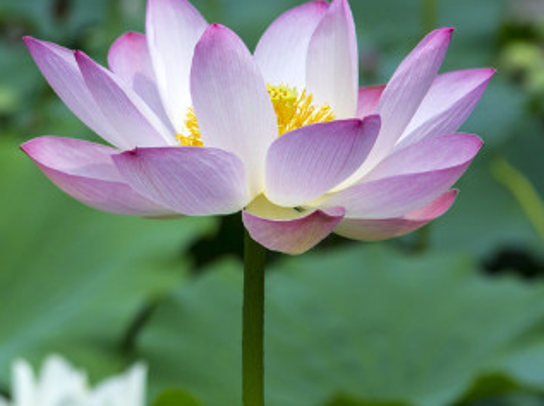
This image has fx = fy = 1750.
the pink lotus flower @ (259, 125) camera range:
69.0 centimeters
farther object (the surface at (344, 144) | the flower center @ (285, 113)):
the flower center @ (285, 113)
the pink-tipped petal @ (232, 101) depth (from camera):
68.9 centimeters
